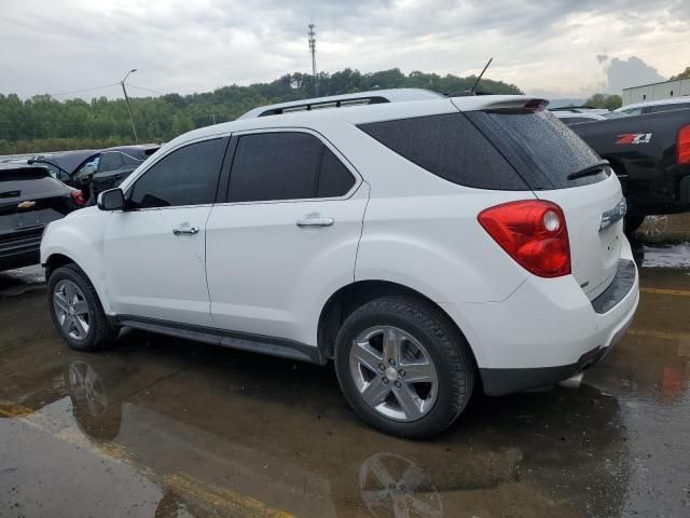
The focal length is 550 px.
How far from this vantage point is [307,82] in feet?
66.0

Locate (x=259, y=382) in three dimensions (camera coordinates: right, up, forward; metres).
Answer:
(-0.60, -0.86, 3.83)

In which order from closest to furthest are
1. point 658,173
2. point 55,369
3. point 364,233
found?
point 364,233 → point 55,369 → point 658,173

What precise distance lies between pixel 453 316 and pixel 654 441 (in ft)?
4.10

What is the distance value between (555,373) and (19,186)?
655 cm

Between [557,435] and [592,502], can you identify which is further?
[557,435]

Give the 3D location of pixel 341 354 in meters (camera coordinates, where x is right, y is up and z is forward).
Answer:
(-0.02, -0.52, 3.01)

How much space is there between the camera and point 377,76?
1382cm

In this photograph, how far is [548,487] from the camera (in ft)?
8.20

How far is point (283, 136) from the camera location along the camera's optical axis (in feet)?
10.8

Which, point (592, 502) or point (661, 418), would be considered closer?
point (592, 502)

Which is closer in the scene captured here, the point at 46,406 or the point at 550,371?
the point at 550,371

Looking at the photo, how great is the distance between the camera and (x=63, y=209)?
6938mm

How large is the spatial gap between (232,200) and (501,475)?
218 centimetres

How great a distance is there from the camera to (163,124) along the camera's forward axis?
203 feet

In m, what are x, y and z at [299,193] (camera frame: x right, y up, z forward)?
(-0.26, 0.37, 3.14)

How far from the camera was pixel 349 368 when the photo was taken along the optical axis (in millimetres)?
3004

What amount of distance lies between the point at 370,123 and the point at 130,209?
6.64 feet

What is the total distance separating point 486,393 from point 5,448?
2.75m

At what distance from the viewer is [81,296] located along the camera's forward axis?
453 centimetres

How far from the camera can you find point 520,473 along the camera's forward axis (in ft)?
8.60

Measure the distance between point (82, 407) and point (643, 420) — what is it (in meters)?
3.43

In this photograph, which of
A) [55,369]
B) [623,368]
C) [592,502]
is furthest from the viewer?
[55,369]
